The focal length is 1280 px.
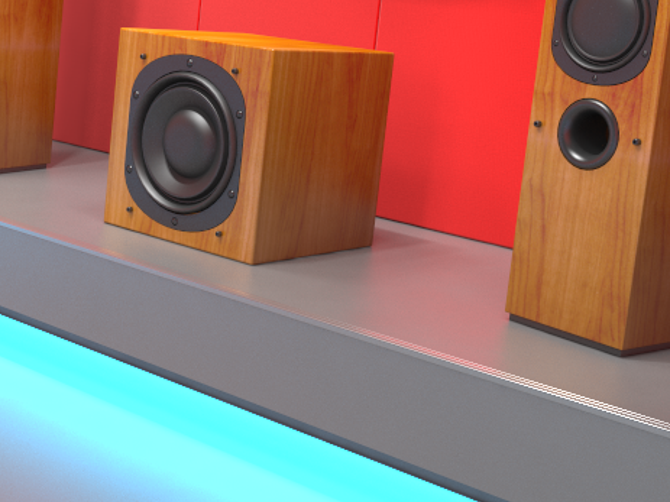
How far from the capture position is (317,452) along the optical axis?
2.04 m

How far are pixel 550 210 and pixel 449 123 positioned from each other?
717mm

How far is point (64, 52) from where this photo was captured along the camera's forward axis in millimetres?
3241

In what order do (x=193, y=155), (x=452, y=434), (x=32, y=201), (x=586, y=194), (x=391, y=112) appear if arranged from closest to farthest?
(x=452, y=434) → (x=586, y=194) → (x=193, y=155) → (x=32, y=201) → (x=391, y=112)

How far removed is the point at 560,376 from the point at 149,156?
871 millimetres

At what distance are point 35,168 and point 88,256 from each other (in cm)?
78

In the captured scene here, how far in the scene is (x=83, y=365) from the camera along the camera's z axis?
231 cm

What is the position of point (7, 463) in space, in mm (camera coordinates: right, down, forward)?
(-468, 306, 1826)

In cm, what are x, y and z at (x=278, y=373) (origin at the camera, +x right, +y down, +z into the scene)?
(-8, 18, 189)

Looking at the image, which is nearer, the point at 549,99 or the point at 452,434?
the point at 452,434

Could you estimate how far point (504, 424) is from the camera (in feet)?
5.50

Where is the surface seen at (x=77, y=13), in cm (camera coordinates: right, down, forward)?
(-65, -60, 320)

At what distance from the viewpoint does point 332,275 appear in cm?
213

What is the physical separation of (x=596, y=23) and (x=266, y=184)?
60 cm

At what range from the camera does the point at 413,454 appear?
1.76 metres

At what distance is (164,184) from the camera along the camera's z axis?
2.23 m

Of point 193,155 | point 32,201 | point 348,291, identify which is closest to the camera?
point 348,291

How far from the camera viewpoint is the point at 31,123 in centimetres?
277

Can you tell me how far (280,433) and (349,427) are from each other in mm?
307

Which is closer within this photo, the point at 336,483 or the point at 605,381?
the point at 605,381

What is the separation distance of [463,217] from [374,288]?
568 mm

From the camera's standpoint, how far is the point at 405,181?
2666 mm

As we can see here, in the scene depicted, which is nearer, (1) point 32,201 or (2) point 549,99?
(2) point 549,99
